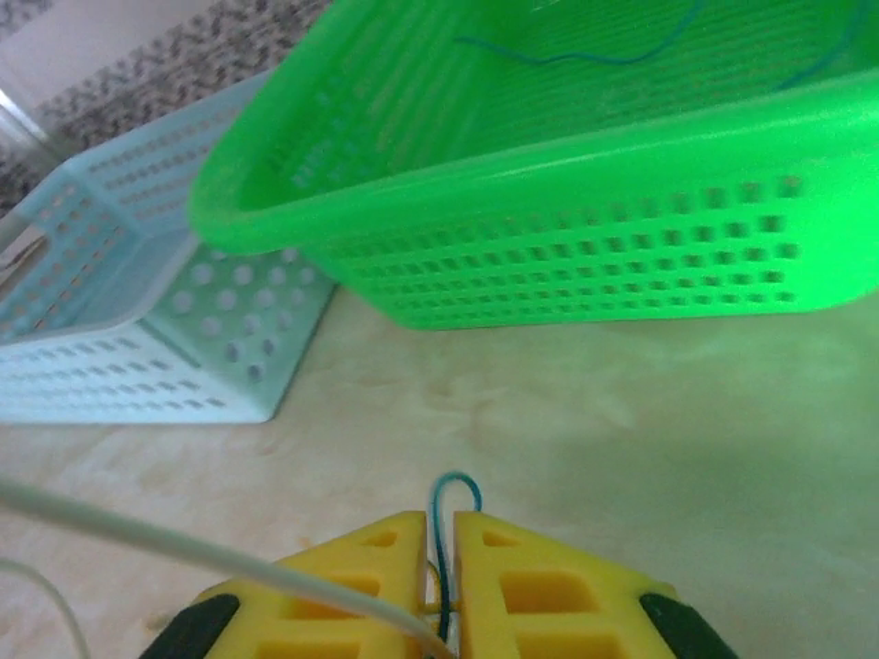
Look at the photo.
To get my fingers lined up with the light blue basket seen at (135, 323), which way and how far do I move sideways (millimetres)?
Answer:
It's 107 mm to the left.
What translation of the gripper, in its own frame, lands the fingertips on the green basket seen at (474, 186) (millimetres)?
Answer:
Move 7 mm to the right, 50 mm up and 53 mm forward.
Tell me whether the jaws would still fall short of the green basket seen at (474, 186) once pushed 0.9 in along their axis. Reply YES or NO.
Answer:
YES
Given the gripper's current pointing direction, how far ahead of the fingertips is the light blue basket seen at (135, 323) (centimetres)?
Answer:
Approximately 10.3 cm.
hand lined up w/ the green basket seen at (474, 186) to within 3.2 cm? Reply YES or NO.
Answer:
NO
